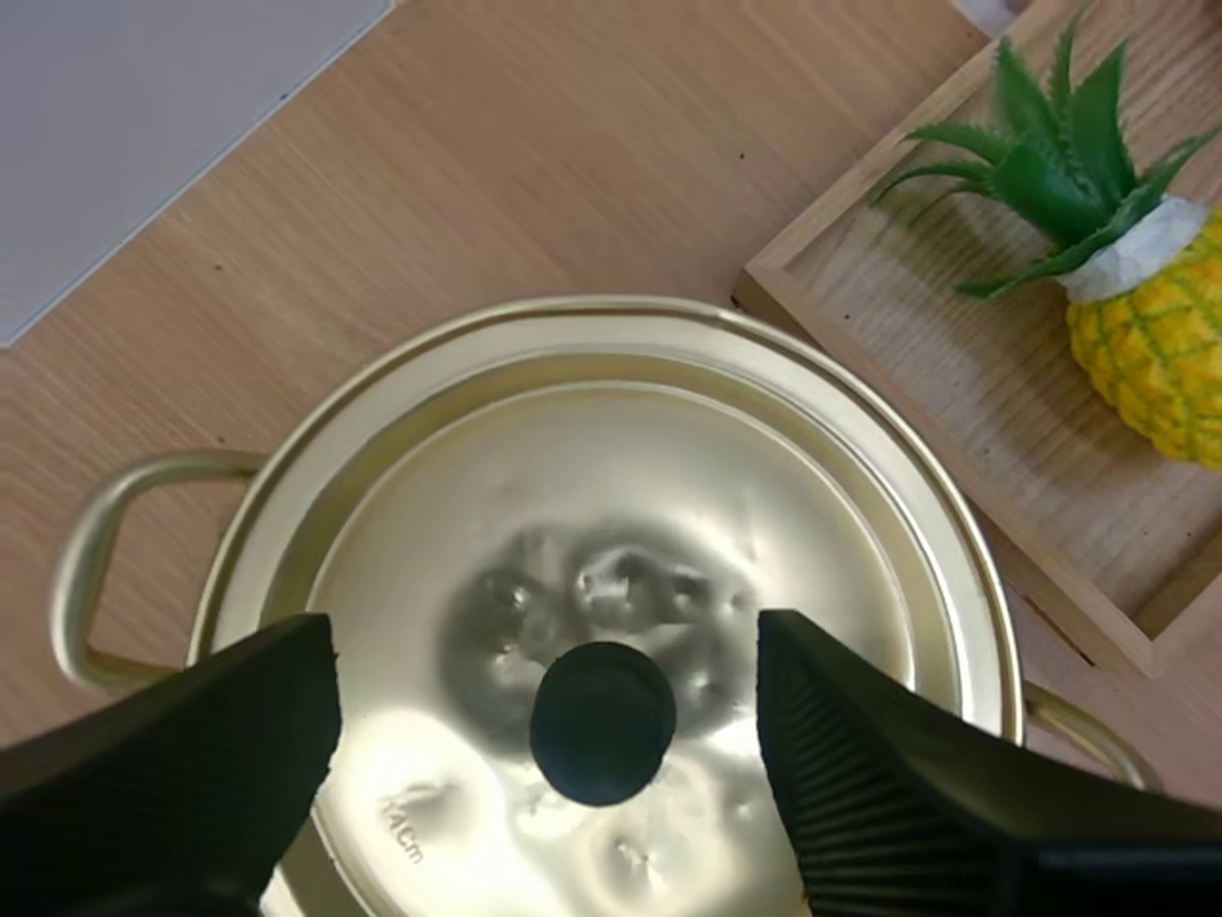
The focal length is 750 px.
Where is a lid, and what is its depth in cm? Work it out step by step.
Pixel: (558, 476)
Edges: (205, 607), (1003, 607)
Size in the image = 1003 − 205 = 798 px
True size ≈ 16.6 cm
Distance = focal length × true size / size in the image = 750 × 16.6 / 798 = 15.6 cm
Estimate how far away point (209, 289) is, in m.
0.237
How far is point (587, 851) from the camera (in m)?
0.149
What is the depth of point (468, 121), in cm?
24.3
